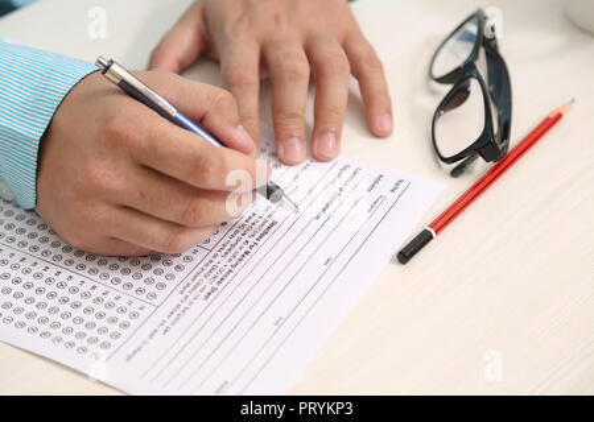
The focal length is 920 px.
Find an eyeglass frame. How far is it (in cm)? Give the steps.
Location: (493, 92)
Edge pixels: (478, 9), (478, 156)
Size in pixels = 156 - 9 = 147 px
Real size ≈ 9.8 cm
Distance from the camera = focal length * real size / size in pixels = 920 * 9.8 / 147 = 61.3 cm
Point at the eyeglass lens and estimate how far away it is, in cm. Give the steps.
Location: (460, 119)
Edge pixels: (445, 156), (475, 79)
Size in pixels = sqrt((475 - 445)^2 + (156 - 79)^2) = 83 px
Real size ≈ 5.5 cm
Distance from the camera = focal length * real size / size in pixels = 920 * 5.5 / 83 = 61.0 cm
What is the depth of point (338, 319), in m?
0.492
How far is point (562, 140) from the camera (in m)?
0.593
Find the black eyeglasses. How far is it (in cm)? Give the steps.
Location: (471, 95)
Edge pixels: (460, 174), (473, 13)
Size in pixels = sqrt((473 - 460)^2 + (174 - 13)^2) = 162 px
Real size ≈ 10.9 cm
Distance from the camera = focal length * real size / size in pixels = 920 * 10.9 / 162 = 61.9 cm
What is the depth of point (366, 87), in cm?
62.6
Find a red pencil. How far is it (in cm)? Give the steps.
Location: (481, 185)
Edge pixels: (399, 260), (573, 100)
Size in pixels = sqrt((573 - 399)^2 + (260 - 100)^2) = 236 px
Real size ≈ 14.2 cm
Distance from the camera = focal length * real size / size in pixels = 920 * 14.2 / 236 = 55.4 cm
